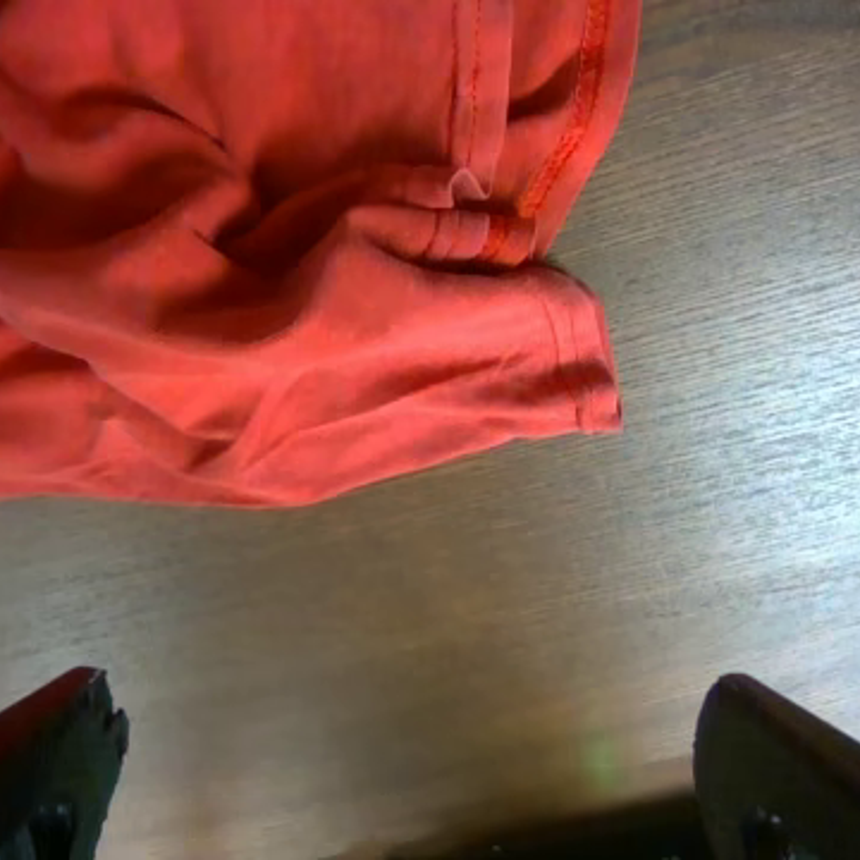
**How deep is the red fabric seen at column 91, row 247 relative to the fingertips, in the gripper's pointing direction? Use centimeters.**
13.5

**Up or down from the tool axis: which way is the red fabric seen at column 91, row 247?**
up

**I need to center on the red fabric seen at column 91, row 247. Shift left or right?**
left

